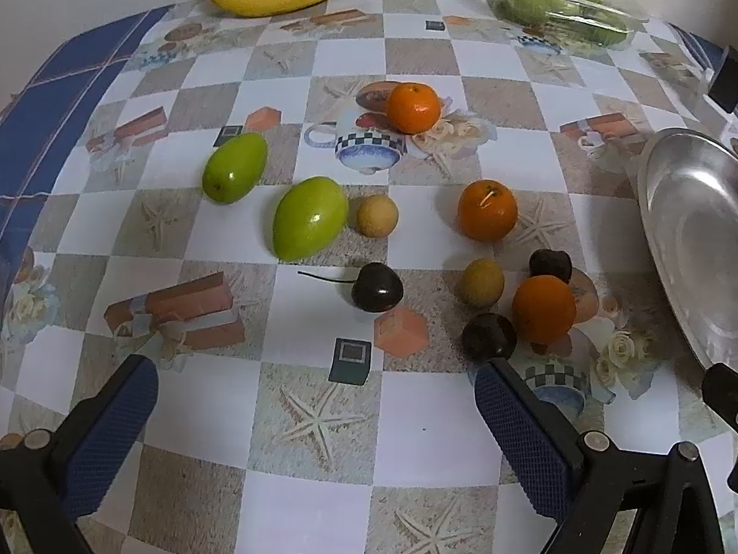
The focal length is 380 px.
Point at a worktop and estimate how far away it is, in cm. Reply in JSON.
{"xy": [207, 487], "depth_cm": 17.1}
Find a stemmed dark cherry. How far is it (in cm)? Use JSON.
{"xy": [377, 285], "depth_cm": 19.8}
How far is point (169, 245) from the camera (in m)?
0.25
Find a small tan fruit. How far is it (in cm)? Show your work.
Location: (377, 215)
Edges: (377, 194), (377, 237)
Apparent size = 237 − 194 = 43 px
Real size ≈ 2.5 cm
Distance from the camera = focal length × real size / apparent size = 380 × 2.5 / 43 = 22.1 cm
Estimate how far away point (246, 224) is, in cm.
25.1
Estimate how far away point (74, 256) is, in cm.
26.3
